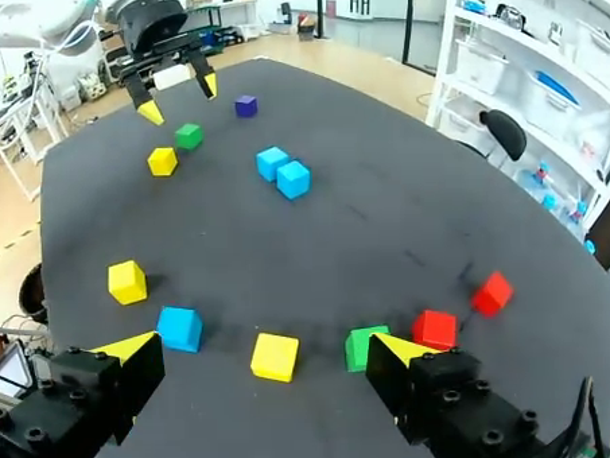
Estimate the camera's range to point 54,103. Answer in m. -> 2.018 m
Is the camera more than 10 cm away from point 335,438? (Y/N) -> Y
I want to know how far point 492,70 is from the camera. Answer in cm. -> 109.2 cm
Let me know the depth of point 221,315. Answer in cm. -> 24.6 cm
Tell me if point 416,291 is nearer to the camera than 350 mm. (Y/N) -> Y
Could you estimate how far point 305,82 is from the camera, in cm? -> 60.7 cm
